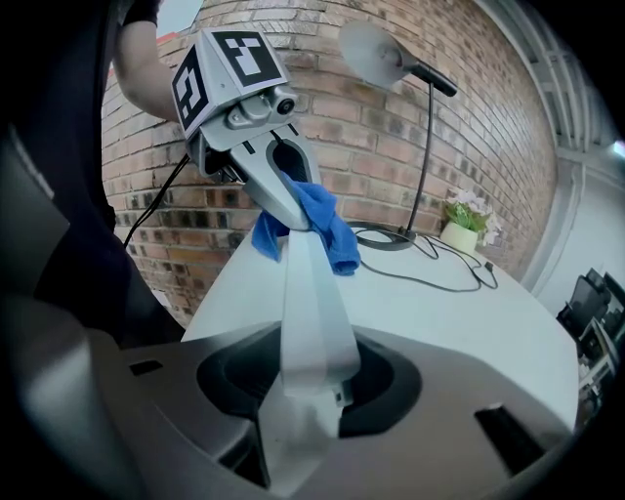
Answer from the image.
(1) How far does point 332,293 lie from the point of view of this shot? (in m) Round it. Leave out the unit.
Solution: 0.10
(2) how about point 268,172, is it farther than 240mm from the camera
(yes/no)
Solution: no
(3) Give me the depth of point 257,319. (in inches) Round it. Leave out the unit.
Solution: 4
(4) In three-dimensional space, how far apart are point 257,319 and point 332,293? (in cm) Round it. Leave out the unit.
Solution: 7
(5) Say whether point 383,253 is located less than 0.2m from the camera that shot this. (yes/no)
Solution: no
